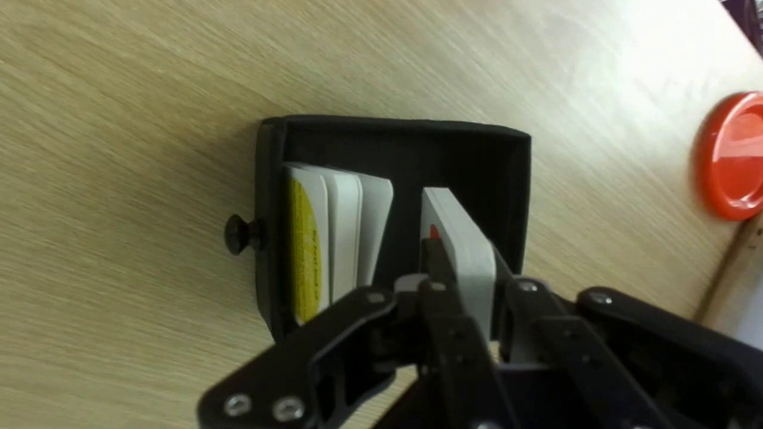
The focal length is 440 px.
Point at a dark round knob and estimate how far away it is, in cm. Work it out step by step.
Location: (242, 233)
Endpoints: (224, 234), (259, 234)
Apparent span = 259 - 224 = 35 px
Real span: about 1.9 cm
Depth = focal length * real span / apparent span = 440 * 1.9 / 35 = 23.9 cm
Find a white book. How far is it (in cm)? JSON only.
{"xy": [449, 225], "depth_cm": 16.1}
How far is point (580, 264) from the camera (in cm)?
41.0
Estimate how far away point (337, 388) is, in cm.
10.2
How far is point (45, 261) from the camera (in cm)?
24.8
